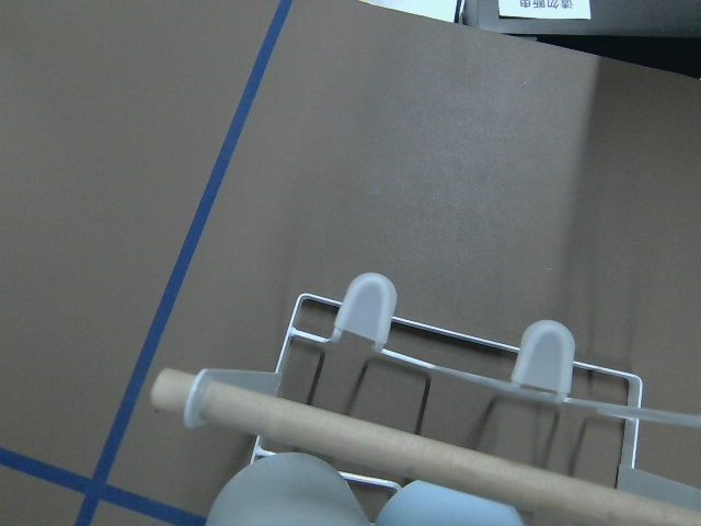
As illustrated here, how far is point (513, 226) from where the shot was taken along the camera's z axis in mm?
362

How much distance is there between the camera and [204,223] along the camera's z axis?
36.9cm

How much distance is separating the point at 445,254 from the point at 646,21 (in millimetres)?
291

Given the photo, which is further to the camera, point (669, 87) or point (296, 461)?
point (669, 87)

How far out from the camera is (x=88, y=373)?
1.133 feet

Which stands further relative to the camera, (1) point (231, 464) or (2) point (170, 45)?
(2) point (170, 45)

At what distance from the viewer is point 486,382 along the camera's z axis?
33.6cm

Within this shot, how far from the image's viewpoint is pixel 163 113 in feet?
1.281

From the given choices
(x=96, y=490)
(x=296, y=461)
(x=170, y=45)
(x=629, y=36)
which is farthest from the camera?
(x=629, y=36)

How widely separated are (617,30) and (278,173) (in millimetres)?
321

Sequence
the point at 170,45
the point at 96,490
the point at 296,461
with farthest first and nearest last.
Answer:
1. the point at 170,45
2. the point at 96,490
3. the point at 296,461

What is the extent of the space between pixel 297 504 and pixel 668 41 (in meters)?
0.480

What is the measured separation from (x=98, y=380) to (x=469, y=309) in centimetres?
25.8

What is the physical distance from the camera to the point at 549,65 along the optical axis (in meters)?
0.391

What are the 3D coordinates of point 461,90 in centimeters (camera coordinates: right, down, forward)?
(8.4, -13.1, 38.8)

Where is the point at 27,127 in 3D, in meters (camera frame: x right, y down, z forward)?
(-0.251, -0.104, 0.391)

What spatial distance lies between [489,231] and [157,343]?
0.803ft

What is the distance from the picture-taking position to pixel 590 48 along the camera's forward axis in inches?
17.68

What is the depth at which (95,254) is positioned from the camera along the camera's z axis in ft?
1.198

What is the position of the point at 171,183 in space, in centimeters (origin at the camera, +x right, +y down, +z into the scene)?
(-13.4, -5.8, 37.6)

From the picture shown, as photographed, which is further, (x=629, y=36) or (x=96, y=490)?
(x=629, y=36)

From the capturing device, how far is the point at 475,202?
1.204ft

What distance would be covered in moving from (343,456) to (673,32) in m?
0.469
